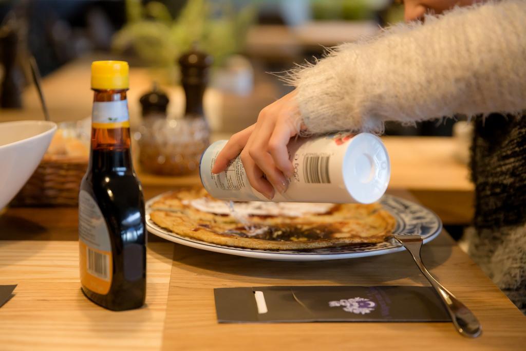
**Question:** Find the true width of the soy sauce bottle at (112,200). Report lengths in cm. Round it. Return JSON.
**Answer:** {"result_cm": 6}

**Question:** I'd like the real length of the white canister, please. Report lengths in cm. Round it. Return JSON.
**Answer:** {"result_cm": 17}

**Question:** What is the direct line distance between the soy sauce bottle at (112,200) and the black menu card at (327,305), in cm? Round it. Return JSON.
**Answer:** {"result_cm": 22}

